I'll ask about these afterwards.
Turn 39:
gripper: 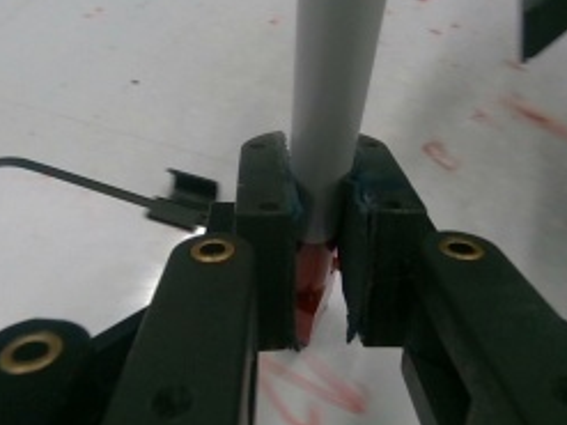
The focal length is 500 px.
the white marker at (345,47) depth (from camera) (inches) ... 2.8
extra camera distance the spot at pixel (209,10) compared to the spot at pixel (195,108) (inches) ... 1.6
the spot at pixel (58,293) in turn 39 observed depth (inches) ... 5.3
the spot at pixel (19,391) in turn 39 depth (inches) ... 2.1
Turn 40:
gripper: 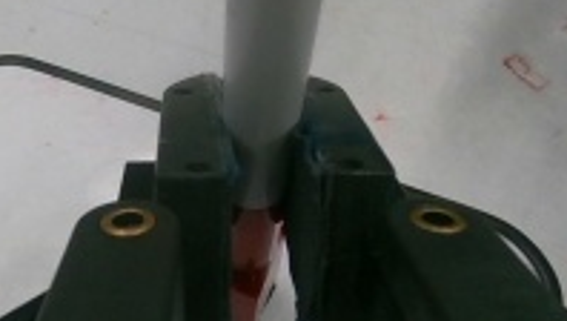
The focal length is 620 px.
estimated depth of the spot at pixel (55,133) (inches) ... 6.0
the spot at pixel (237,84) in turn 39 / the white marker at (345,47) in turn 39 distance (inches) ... 5.1
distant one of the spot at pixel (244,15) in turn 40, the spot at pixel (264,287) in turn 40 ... spot at pixel (264,287) in turn 40
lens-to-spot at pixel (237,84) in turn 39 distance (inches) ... 7.7
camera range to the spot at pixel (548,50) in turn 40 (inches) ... 7.6
